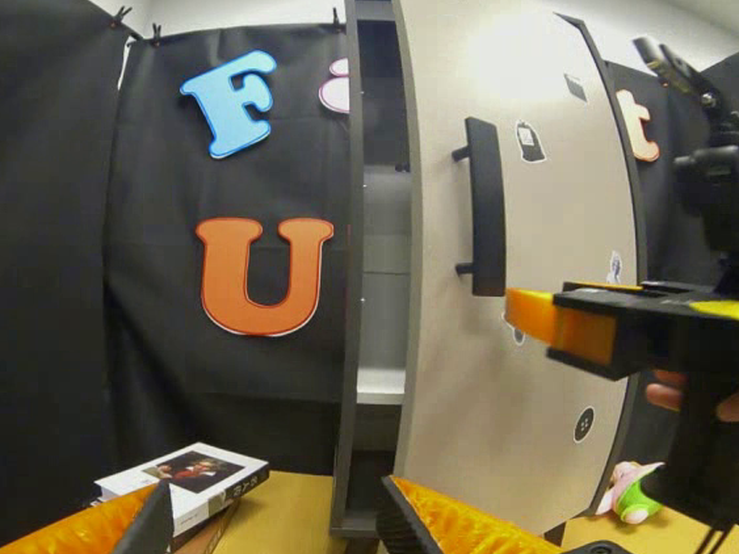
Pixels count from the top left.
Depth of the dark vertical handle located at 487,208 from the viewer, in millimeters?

274 mm from the camera.

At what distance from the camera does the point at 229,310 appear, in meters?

It's about 0.855 m away.

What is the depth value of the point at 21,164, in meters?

I'd estimate 0.595 m.

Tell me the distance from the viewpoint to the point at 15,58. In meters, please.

Looks like 0.519 m.

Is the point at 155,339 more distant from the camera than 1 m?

No

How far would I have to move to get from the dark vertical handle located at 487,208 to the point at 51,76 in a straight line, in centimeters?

About 95.1 cm, straight-line.

